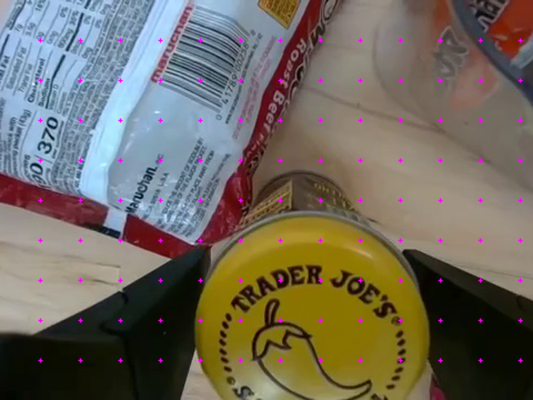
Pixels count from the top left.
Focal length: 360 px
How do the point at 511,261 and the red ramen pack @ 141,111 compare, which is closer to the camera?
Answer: red ramen pack @ 141,111
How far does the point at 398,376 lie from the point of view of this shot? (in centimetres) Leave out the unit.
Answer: 7.0
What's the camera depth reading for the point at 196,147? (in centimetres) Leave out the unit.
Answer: 12.2
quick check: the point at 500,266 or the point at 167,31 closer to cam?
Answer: point at 167,31
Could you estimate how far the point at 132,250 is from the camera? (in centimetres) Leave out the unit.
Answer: 18.8
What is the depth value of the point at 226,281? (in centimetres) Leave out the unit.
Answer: 7.0
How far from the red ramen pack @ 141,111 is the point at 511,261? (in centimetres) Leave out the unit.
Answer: 18.1
